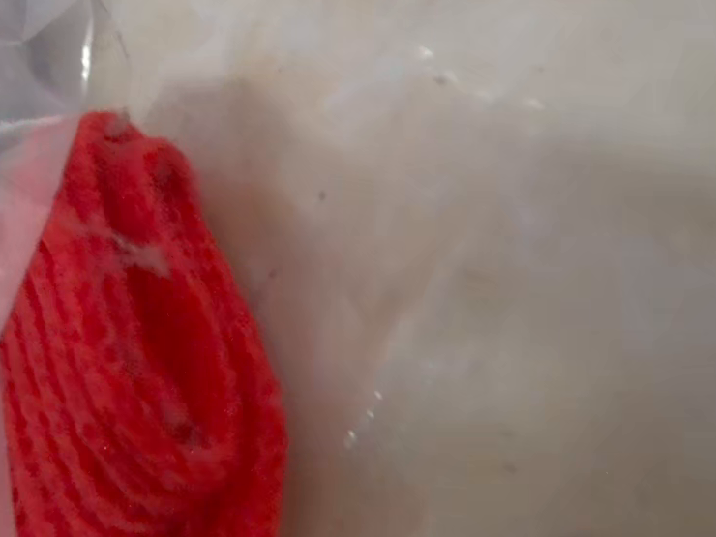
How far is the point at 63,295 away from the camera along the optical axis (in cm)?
12.9

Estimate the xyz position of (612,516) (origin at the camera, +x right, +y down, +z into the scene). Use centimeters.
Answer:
(3.7, 3.5, 11.0)

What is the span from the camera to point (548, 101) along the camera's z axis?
0.127 metres

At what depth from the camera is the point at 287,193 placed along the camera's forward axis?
6.22 inches

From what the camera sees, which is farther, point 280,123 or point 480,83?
point 280,123

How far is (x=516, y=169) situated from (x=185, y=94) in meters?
0.105

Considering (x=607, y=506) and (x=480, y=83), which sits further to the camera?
(x=480, y=83)

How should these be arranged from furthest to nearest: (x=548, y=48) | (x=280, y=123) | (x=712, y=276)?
1. (x=280, y=123)
2. (x=548, y=48)
3. (x=712, y=276)

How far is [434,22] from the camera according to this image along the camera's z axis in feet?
0.473

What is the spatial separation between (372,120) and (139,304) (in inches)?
2.52

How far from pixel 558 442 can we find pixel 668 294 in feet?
0.089

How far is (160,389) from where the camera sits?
0.408 feet

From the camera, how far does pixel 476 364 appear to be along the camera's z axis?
0.126 meters

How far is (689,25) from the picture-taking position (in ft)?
0.384

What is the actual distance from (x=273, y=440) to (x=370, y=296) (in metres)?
0.034

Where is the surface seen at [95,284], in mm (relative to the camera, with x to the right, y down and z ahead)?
(-55, 3, 128)

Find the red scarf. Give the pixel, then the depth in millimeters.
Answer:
[136,402], 121 millimeters

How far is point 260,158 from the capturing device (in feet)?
0.542
